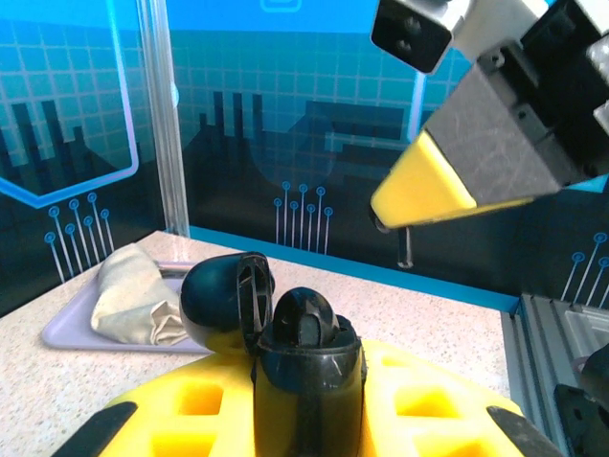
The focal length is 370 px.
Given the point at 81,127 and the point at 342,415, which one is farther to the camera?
the point at 81,127

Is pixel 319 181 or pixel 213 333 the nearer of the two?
pixel 213 333

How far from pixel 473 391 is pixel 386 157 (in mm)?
616

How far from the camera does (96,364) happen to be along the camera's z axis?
47.6cm

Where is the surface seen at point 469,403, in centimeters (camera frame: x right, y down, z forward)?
(2.8, 3.0, 6.2)

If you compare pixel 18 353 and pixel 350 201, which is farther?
pixel 350 201

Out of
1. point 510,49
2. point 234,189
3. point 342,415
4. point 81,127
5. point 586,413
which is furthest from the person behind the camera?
point 234,189

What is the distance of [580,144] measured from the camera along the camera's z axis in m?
0.146

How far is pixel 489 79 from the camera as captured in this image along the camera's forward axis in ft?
0.486

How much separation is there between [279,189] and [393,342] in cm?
37.6

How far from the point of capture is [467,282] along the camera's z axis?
682 millimetres

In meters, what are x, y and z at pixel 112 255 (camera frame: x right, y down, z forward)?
(-0.330, 0.046, 0.636)

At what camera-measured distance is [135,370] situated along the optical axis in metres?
0.470

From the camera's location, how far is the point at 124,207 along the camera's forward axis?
0.741 meters

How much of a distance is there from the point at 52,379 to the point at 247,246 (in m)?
0.431

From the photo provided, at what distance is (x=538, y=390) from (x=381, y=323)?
216 millimetres

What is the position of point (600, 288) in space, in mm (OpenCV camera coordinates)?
(482, 98, 600)

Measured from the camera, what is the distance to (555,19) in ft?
0.457

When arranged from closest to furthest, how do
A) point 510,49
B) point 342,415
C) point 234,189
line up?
1. point 342,415
2. point 510,49
3. point 234,189

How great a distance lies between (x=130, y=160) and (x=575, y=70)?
750mm

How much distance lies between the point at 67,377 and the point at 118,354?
0.060 metres

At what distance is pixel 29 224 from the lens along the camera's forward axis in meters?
0.574

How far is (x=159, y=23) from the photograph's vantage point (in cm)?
68.8
